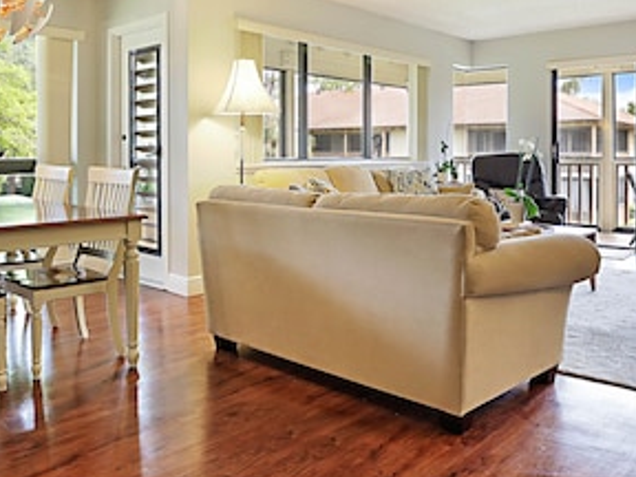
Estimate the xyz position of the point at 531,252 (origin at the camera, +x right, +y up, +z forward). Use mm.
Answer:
(814, -43, 2595)

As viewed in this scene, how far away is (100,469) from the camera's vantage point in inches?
87.7

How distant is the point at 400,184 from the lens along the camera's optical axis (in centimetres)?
589

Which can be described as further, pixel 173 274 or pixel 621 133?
pixel 621 133

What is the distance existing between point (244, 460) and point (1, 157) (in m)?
3.77

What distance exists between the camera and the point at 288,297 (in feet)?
9.99

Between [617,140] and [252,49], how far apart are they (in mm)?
4419

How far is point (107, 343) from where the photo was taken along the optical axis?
359cm

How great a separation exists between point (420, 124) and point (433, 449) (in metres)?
5.15

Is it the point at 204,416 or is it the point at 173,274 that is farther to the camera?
the point at 173,274

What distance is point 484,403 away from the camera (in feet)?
8.82

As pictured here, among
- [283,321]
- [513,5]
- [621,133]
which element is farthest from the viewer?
[621,133]

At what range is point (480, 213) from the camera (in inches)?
95.3

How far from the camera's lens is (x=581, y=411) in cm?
278

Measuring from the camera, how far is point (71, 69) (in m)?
5.25

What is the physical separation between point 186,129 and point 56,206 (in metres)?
1.42

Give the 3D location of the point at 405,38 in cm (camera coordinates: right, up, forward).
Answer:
(91, 212, 680)

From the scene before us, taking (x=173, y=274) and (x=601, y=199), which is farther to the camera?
(x=601, y=199)

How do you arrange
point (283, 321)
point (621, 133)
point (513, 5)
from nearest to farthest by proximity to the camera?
point (283, 321)
point (513, 5)
point (621, 133)

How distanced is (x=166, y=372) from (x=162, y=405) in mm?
404

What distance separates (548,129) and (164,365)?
566 cm

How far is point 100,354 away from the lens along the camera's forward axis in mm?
3397

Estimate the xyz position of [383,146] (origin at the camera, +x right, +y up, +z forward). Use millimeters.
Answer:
(666, 974, 6810)
